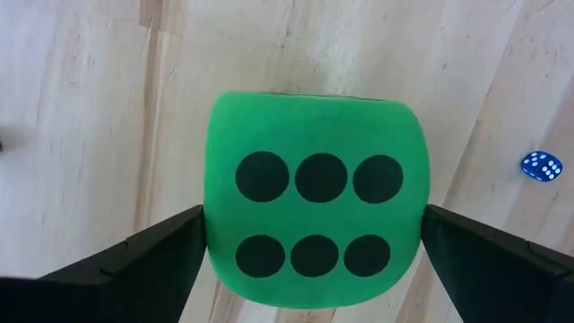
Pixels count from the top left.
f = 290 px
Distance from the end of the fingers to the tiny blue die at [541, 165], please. About 15.6 cm.
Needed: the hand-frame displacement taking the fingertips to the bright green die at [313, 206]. Left: 0.2 cm, up: 1.1 cm, back: 1.4 cm.
